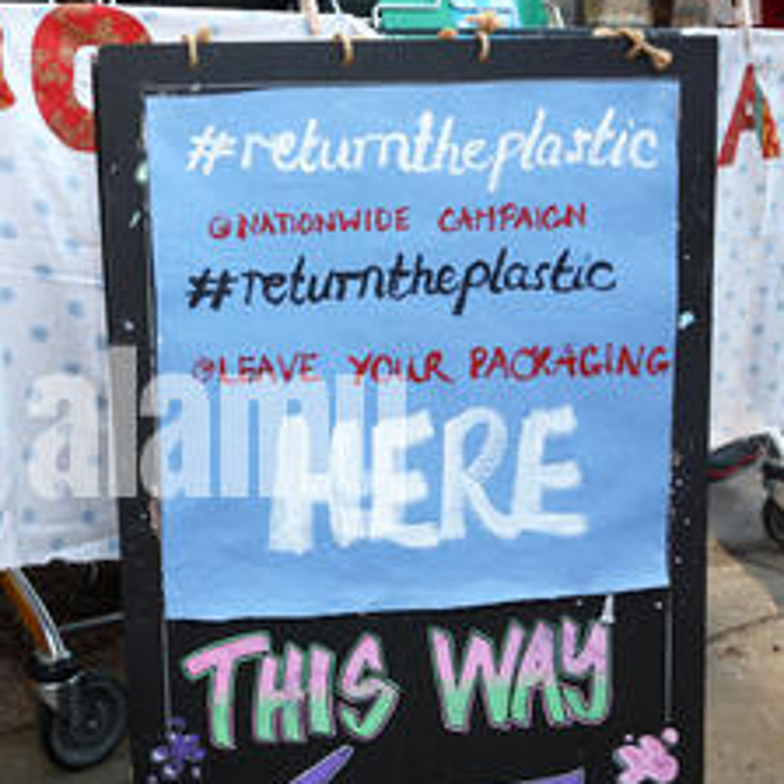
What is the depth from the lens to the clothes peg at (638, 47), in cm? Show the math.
Edge pixels: (598, 28), (667, 68)
Real span parallel to the image plane ≈ 11.2 cm
Apparent span = √((667 - 598)² + (68 - 28)²) = 80 px
Focal length ≈ 1170 px
Distance = focal length × real span / apparent span = 1170 × 11.2 / 80 = 163.8 cm
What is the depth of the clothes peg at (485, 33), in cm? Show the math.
Edge pixels: (475, 15), (486, 61)
Real span parallel to the image plane ≈ 6.6 cm
Apparent span = √((486 - 475)² + (61 - 15)²) = 47 px
Distance = focal length × real span / apparent span = 1170 × 6.6 / 47 = 164.3 cm
